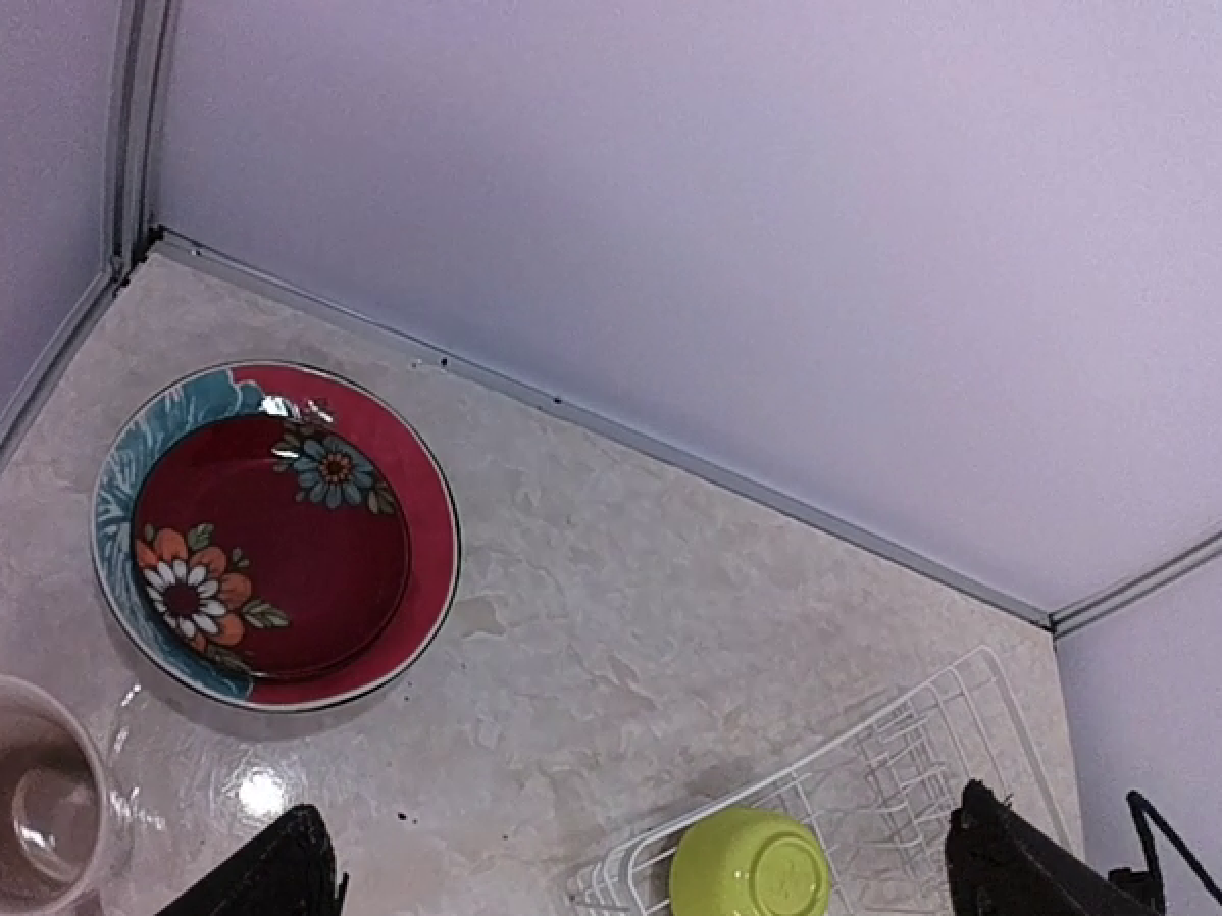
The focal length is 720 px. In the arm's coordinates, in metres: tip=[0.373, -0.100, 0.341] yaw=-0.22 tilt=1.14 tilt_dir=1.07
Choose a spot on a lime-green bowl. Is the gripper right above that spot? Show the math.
Lime-green bowl: pixel (747, 876)
Going straight down, the gripper lands at: (326, 889)
Error right in the image ≈ 0.229 m
Error up in the image ≈ 0.017 m
Image right, in the arm's axes = (cos(yaw), sin(yaw)) = (cos(-0.22), sin(-0.22)) = (0.976, -0.218)
Image up, in the arm's axes = (-sin(yaw), cos(yaw)) = (0.218, 0.976)
Move = error right × image right + error up × image up = 0.229 × (0.976, -0.218) + 0.017 × (0.218, 0.976) = (0.227, -0.033) m
New position = tip + move = (0.373, -0.100) + (0.227, -0.033) = (0.600, -0.133) m
Distance to move = √(0.227² + (-0.033)²) = 0.229 m
Lined up (within 0.02 m)? 0.229 ≥ 0.02, so no
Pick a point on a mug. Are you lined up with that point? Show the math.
Mug: pixel (49, 810)
Going straight down, the gripper lands at: (326, 889)
Error right in the image ≈ -0.160 m
Error up in the image ≈ 0.007 m
Image right, in the arm's axes = (cos(yaw), sin(yaw)) = (cos(-0.22), sin(-0.22)) = (0.976, -0.218)
Image up, in the arm's axes = (-sin(yaw), cos(yaw)) = (0.218, 0.976)
Move = error right × image right + error up × image up = -0.160 × (0.976, -0.218) + 0.007 × (0.218, 0.976) = (-0.155, 0.042) m
New position = tip + move = (0.373, -0.100) + (-0.155, 0.042) = (0.218, -0.058) m
Distance to move = √((-0.155)² + 0.042²) = 0.161 m
Lined up (within 0.02 m)? 0.161 ≥ 0.02, so no
